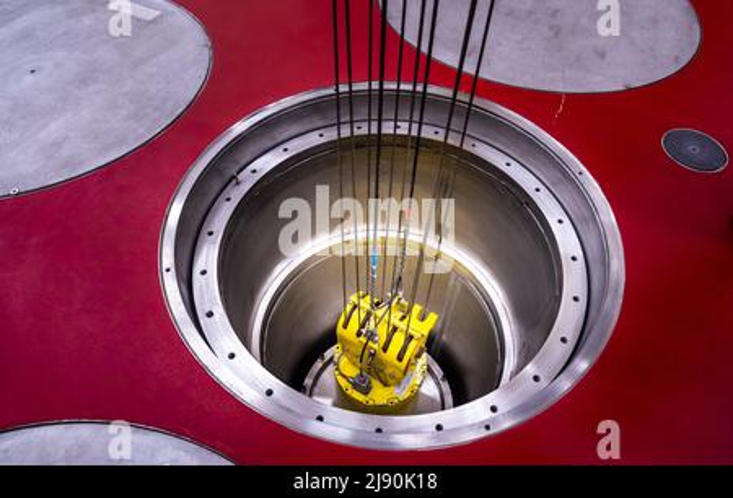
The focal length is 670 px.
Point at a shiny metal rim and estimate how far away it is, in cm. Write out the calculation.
Location: (419, 423)
Edge pixels: (181, 332), (614, 319)
Size in the image = √((614 - 181)² + (332 - 319)²) = 433 px
Physical size ≈ 216.2 cm
Distance from the camera = focal length · physical size / size in the image = 670 · 216.2 / 433 = 334.5 cm
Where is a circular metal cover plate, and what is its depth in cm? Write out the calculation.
Location: (694, 150)
Edge pixels: (663, 139), (727, 163)
Size in the image = √((727 - 663)² + (163 - 139)²) = 68 px
Physical size ≈ 41.9 cm
Distance from the camera = focal length · physical size / size in the image = 670 · 41.9 / 68 = 412.8 cm
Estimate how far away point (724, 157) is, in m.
4.08
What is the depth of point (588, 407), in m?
3.24
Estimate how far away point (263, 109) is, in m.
4.36
